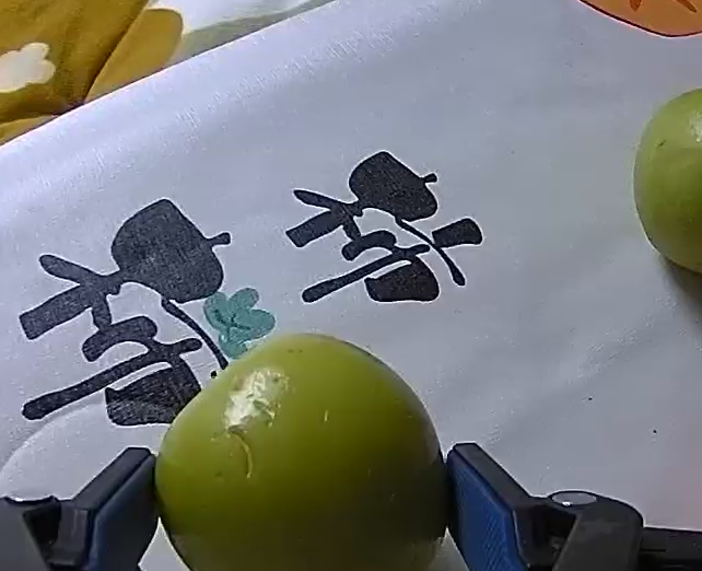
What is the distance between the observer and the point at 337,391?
135 millimetres

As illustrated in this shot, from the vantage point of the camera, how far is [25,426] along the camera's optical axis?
19.9cm

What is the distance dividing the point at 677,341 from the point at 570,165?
66 millimetres

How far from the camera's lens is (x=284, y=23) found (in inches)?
11.40

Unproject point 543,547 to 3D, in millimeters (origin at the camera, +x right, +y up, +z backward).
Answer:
(27, -36, -106)

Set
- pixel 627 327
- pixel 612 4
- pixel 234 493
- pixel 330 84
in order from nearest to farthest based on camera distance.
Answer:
pixel 234 493 → pixel 627 327 → pixel 330 84 → pixel 612 4

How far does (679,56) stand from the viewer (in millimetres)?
272

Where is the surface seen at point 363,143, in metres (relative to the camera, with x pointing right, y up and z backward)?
(0.004, 0.044, -0.251)

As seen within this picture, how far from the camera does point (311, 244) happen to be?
22.9 cm

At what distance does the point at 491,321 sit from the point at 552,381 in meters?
0.02

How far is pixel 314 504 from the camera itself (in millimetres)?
127

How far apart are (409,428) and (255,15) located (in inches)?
18.55

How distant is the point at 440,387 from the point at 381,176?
0.07 metres

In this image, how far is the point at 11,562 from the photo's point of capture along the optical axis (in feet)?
0.28

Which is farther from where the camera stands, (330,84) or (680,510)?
(330,84)

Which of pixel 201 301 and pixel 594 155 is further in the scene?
pixel 594 155

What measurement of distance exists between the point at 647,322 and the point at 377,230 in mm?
80

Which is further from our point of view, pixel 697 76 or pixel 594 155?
pixel 697 76

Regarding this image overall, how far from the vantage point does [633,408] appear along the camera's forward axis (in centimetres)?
19.9

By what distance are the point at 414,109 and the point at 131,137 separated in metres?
0.09

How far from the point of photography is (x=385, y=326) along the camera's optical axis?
21.5cm

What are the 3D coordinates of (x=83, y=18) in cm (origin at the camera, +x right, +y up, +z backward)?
(-20.5, 20.7, -58.3)

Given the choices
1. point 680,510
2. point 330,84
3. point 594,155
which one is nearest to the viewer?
point 680,510
